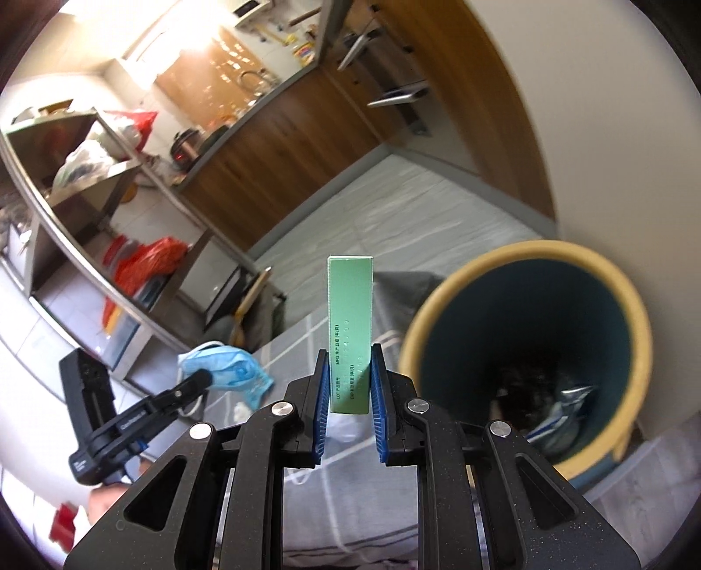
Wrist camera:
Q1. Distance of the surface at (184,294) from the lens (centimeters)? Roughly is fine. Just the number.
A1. 107

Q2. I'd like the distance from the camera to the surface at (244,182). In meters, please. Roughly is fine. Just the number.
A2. 1.52

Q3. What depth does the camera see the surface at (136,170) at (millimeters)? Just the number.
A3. 702

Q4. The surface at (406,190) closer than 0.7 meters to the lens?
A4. No.

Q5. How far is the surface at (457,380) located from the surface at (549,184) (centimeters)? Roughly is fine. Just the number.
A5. 38

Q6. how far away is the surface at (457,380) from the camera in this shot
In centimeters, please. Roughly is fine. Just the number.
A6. 32

